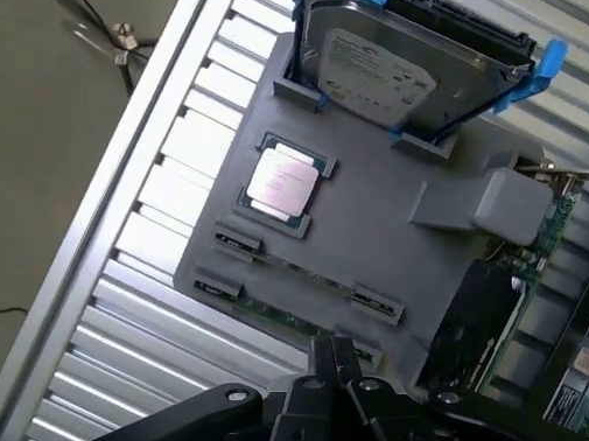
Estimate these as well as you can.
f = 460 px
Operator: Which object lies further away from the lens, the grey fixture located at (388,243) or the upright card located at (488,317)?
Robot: The grey fixture.
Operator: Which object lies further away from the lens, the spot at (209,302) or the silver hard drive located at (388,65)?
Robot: The spot at (209,302).
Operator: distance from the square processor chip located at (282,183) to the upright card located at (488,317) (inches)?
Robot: 6.3 inches.
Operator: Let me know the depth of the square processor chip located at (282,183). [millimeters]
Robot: 326 millimeters.
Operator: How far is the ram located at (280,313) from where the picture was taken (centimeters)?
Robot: 33.4 centimeters.
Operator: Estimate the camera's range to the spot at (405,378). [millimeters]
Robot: 322 millimeters.
